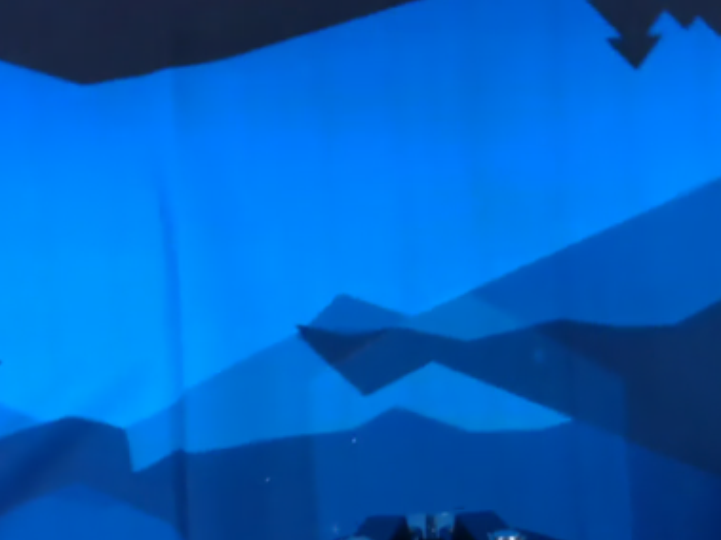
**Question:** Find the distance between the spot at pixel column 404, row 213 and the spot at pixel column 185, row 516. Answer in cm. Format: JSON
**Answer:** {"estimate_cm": 20.5}

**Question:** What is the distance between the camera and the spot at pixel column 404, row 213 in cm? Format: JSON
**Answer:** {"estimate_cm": 46.5}

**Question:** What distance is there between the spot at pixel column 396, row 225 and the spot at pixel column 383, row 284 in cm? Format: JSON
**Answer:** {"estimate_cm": 3.3}

